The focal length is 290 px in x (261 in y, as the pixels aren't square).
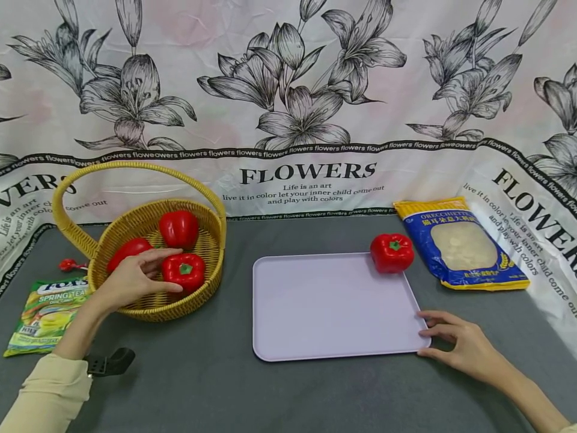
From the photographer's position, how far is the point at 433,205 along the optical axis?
27.86 inches

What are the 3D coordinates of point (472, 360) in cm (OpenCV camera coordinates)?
(26.6, 23.2, 42.5)

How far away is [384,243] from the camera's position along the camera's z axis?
0.553m

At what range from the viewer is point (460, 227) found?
0.660 meters

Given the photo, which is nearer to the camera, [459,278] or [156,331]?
[156,331]

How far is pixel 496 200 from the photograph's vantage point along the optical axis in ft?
2.266

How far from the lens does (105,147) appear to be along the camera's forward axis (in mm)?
514

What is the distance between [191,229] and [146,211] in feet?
0.357

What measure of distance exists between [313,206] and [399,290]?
0.282 meters

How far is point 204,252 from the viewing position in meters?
0.610

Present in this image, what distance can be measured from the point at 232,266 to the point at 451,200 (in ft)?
1.880

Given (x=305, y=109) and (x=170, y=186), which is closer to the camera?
(x=305, y=109)

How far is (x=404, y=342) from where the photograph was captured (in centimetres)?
49.1

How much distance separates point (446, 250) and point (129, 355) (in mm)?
613

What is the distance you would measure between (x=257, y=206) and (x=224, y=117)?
0.798 feet

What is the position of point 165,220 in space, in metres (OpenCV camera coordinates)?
(-0.247, 0.008, 0.582)

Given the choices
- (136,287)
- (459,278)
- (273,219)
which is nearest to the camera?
(136,287)

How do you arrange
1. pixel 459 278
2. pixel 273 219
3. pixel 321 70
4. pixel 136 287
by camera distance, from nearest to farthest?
pixel 136 287 → pixel 321 70 → pixel 459 278 → pixel 273 219

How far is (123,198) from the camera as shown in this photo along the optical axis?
627 millimetres

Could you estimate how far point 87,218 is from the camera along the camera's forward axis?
0.642 m

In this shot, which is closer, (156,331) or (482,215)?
(156,331)

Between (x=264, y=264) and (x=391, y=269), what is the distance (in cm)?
24.8

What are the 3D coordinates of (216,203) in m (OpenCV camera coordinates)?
(-0.111, -0.023, 0.450)
